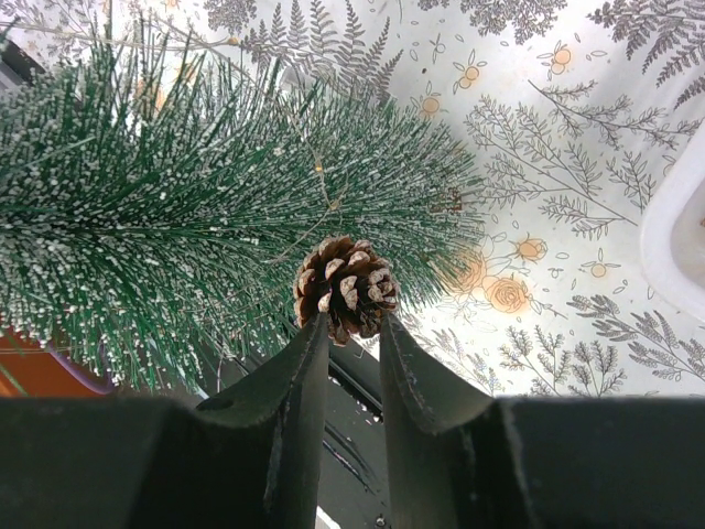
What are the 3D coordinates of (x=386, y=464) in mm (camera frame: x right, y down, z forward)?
(26, 176, 388)

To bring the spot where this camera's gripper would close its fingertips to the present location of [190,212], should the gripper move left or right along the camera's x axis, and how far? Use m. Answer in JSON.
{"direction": "left", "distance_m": 0.052}

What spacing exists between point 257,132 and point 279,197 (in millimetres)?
24

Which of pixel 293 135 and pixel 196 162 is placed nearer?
pixel 196 162

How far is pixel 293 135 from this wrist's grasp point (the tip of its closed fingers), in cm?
7.5

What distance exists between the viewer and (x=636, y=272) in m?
0.294

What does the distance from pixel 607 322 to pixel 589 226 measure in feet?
0.228

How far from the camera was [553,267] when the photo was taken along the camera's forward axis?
31.4 centimetres

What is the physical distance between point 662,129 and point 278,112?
260mm

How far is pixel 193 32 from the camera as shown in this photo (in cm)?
40.9

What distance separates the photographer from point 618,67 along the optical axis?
11.12 inches

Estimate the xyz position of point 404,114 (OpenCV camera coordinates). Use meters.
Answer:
(0.038, -0.123, 0.341)

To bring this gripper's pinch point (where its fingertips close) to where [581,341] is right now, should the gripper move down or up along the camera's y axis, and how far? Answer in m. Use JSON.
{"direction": "down", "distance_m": 0.033}

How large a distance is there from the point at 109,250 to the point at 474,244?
0.266 meters

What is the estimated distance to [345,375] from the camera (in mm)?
395

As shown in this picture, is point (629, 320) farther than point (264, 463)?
Yes

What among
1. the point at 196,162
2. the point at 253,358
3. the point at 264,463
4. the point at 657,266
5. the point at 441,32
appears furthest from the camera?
the point at 253,358

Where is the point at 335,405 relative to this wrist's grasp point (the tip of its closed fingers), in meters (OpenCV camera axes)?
(-0.018, 0.107, 0.252)

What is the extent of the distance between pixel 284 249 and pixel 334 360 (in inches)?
9.84

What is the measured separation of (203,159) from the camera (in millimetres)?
138

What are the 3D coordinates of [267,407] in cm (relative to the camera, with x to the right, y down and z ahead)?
(-1.5, 2.3, 7.2)

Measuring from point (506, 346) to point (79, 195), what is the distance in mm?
301

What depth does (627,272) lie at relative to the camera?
29.6cm

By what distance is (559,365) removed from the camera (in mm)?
322

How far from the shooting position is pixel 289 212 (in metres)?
0.165

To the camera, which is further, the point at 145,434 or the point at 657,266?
the point at 657,266

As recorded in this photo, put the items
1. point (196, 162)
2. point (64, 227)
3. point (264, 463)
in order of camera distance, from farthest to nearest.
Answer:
point (196, 162), point (64, 227), point (264, 463)
